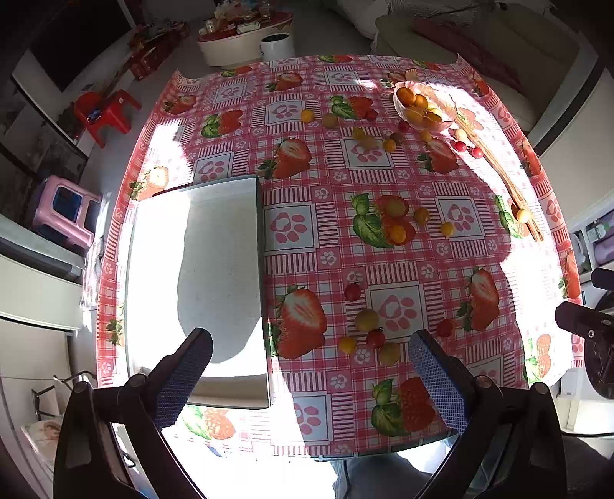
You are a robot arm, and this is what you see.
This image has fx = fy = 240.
> From this vantage point, how far off is the surface at (207, 424)?
About 23.8 centimetres
> The surface at (328, 61) or the surface at (300, 198), which one's closer?
The surface at (300, 198)
> Let me know how far beyond the surface at (131, 342) the surface at (274, 107) sits along the viewing direction.
About 13.2 centimetres
